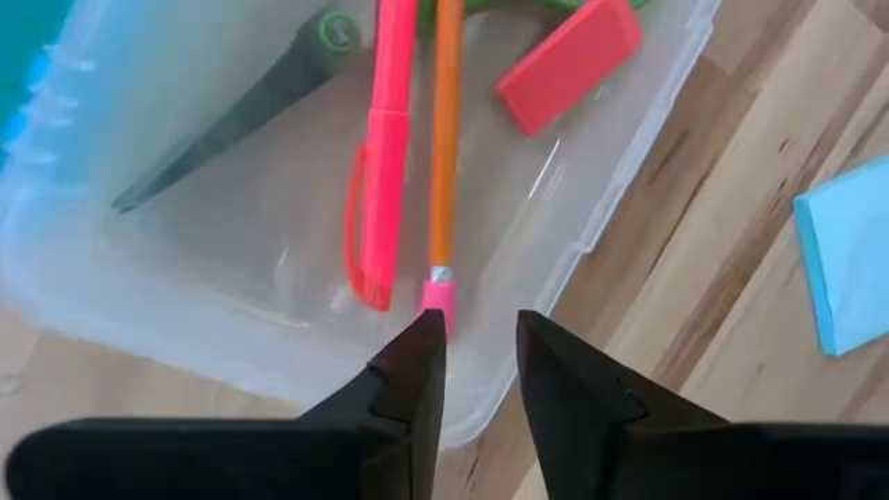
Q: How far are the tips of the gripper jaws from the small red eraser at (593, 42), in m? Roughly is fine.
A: about 0.10 m
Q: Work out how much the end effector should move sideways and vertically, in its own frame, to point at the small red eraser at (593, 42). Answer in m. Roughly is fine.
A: right 0.04 m / up 0.07 m
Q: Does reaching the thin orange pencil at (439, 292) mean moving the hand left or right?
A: left
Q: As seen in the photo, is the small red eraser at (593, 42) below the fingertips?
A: no
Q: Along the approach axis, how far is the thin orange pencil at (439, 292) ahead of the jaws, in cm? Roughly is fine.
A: about 4 cm
